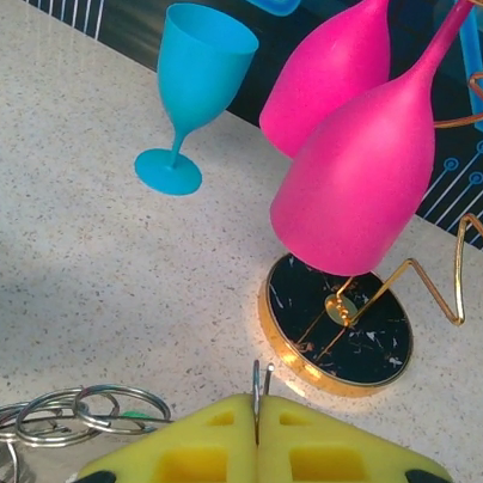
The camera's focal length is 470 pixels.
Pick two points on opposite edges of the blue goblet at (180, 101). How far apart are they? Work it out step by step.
Actual size ≈ 18.3 cm
Endpoints: (146, 184), (219, 11)
Size in pixels = √((219 - 146)² + (184 - 11)²) = 188 px
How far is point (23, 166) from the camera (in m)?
0.445
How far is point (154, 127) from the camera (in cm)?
56.1
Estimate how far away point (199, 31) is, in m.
0.422
